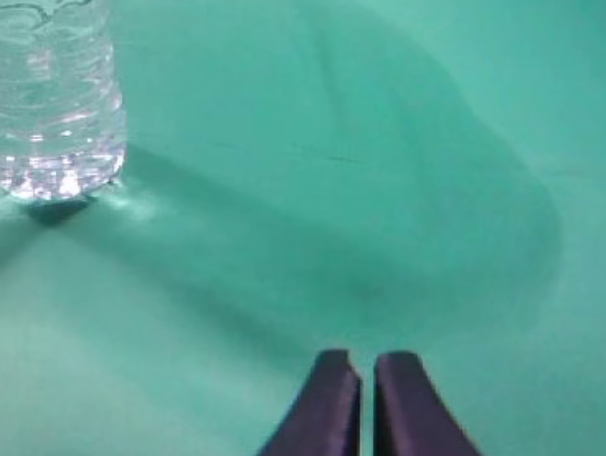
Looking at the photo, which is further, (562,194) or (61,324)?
(562,194)

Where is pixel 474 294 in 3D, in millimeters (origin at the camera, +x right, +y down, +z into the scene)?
(69, 27, 324)

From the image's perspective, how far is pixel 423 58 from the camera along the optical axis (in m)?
0.458

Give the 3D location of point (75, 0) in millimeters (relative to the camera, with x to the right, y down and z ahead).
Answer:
(-85, -85, 306)

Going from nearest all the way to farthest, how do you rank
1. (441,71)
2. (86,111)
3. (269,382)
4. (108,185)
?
1. (269,382)
2. (86,111)
3. (108,185)
4. (441,71)

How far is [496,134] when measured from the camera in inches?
15.89

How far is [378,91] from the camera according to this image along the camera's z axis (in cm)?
43.3

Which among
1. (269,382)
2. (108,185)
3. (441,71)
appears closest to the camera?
(269,382)

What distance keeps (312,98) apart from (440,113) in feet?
0.222

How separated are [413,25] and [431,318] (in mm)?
236

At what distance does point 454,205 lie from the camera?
363 mm

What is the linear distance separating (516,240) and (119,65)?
238 mm

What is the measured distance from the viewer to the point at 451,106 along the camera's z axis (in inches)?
16.63

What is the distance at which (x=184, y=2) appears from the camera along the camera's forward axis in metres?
0.506

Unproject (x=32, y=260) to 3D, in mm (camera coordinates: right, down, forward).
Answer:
(-107, 12, 336)

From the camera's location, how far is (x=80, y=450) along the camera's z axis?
274 mm

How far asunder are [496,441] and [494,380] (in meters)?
0.025

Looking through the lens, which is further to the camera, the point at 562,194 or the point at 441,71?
the point at 441,71

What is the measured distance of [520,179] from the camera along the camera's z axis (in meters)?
0.377

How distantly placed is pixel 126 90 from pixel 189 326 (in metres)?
0.169

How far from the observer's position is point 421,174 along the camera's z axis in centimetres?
38.0

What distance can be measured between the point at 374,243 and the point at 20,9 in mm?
164

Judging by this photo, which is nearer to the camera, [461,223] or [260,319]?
[260,319]
